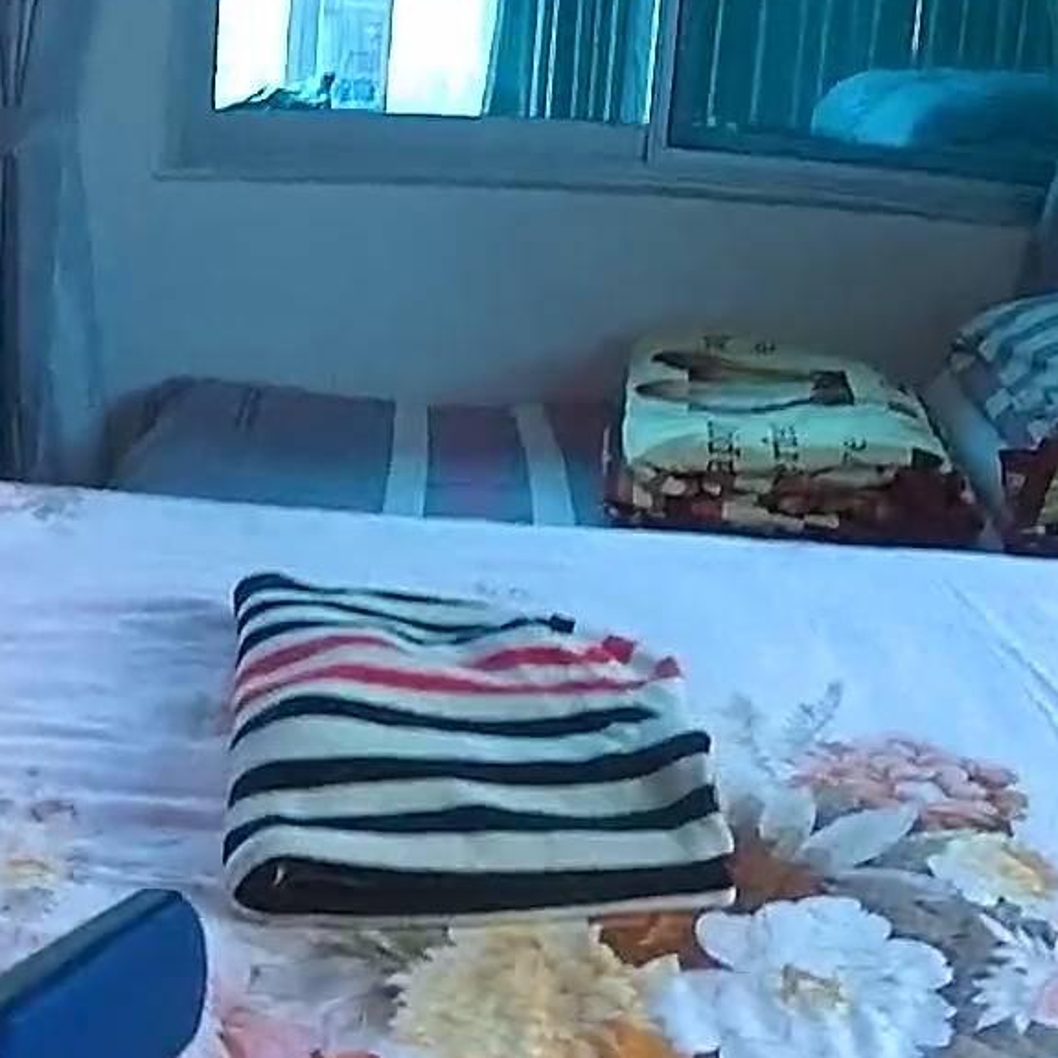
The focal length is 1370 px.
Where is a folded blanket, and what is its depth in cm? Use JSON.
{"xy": [777, 435], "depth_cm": 189.8}
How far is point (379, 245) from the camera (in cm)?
232.0
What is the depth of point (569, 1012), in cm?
52.4
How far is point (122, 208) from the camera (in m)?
2.213
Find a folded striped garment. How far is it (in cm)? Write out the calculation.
Pixel: (459, 751)
Endpoints: (227, 745), (712, 765)
Apparent span = √((712 - 227)² + (765 - 745)²) = 485 px
Real span ≈ 22.4 cm
Distance from the camera = focal length · real span / apparent span = 1370 · 22.4 / 485 = 63.3 cm
